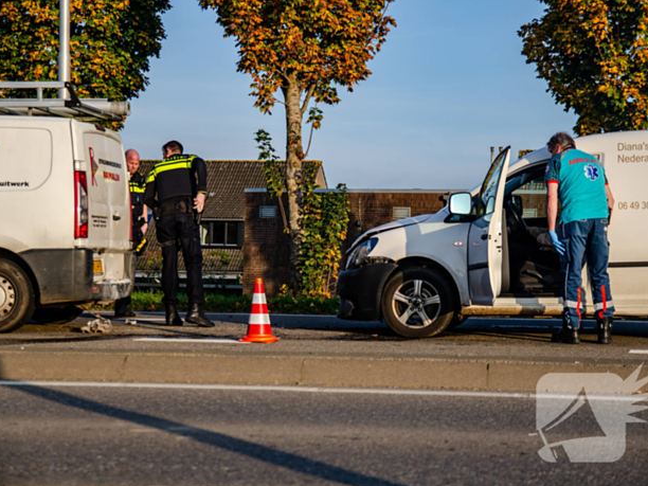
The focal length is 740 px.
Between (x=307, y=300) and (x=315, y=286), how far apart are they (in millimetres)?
2206

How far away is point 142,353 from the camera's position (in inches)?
226

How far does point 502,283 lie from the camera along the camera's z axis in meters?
7.31

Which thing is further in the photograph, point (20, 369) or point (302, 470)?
point (20, 369)

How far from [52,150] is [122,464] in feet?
15.8

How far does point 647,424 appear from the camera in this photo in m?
4.27

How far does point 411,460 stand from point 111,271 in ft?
17.6

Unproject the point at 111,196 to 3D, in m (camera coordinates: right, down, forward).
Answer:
(-2.34, -0.51, 8.18)

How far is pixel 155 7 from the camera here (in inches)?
929

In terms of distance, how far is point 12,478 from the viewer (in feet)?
10.9

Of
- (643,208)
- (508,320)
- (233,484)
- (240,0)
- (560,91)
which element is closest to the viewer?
(233,484)

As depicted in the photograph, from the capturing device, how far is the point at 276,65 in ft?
47.5

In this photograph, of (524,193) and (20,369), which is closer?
(20,369)

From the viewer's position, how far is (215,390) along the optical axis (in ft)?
17.2

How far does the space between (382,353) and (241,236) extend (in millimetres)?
29689

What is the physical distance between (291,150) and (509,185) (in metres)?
8.00

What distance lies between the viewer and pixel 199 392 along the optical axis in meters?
5.17

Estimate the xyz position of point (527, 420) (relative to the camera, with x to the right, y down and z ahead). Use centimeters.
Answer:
(121, 105, 437)

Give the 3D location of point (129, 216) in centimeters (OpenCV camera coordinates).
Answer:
(-226, -31, 863)

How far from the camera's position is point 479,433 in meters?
4.08

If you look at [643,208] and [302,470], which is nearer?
[302,470]

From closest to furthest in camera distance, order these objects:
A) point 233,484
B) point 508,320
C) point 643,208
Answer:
point 233,484, point 643,208, point 508,320

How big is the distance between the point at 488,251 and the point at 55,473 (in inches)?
193
